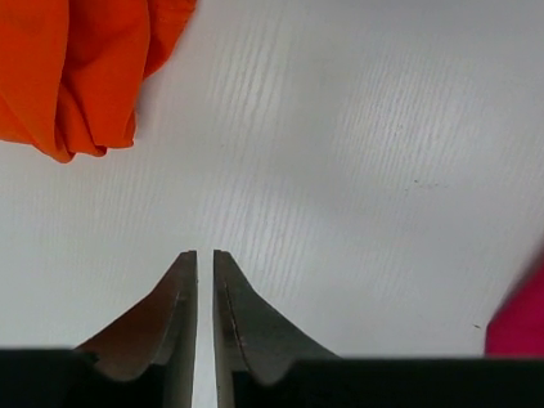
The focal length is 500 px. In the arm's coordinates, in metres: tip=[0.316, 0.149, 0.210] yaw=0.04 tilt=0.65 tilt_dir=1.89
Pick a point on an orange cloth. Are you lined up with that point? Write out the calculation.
Orange cloth: at (46, 12)
Where the gripper would land if lowered vertically: (268, 153)
Offset right in the image ≈ -0.108 m
Offset up in the image ≈ 0.084 m
Image right, in the arm's axes = (cos(yaw), sin(yaw)) = (cos(0.04), sin(0.04)) = (0.999, 0.040)
Image up, in the arm's axes = (-sin(yaw), cos(yaw)) = (-0.040, 0.999)
Move = offset right × image right + offset up × image up = -0.108 × (0.999, 0.040) + 0.084 × (-0.040, 0.999) = (-0.111, 0.080) m
Target = tip + move = (0.316, 0.149) + (-0.111, 0.080) = (0.205, 0.229) m
Distance to move = √((-0.111)² + 0.080²) = 0.137 m
Lined up (within 0.02 m)? 0.137 ≥ 0.02, so no
